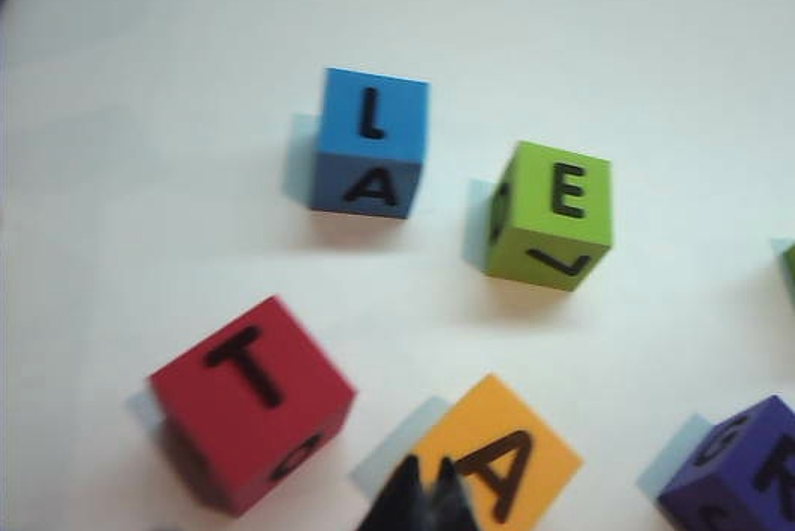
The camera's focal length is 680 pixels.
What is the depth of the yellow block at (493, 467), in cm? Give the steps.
Actual size ~ 4.8 cm
Endpoints: (444, 417), (540, 514)
Apparent size = sqrt((540 - 444)**2 + (514 - 417)**2) = 136 px
Depth = focal length * actual size / apparent size = 680 * 4.8 / 136 = 24.0 cm
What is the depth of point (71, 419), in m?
0.269
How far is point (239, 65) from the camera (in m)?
0.382
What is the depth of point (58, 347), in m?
0.281
